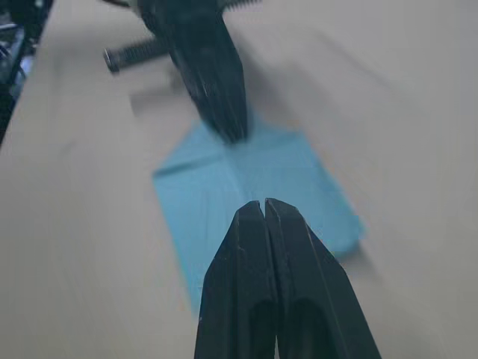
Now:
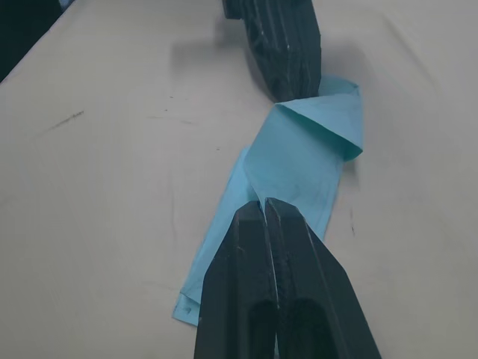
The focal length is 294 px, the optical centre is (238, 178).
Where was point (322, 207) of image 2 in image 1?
[250, 168]
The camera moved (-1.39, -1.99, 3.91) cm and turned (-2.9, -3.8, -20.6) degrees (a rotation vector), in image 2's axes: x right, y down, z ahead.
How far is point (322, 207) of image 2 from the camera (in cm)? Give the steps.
In image 1: (250, 168)
Lens distortion: small
With the camera's turn undone = (250, 168) rotated by (2.9, 3.8, 20.6) degrees = (275, 162)
Shift in x = 275 - 322 = -47 px
Pixels from centre = 275 - 238 = 37 px
Depth = (focal length * move right - pixels from centre * move ahead) / shift = (294 * (-1.39) - 37 * 3.91) / (-47) = (-408.66 - 144.67) / (-47) = -553.33 / (-47) = 11.8 cm
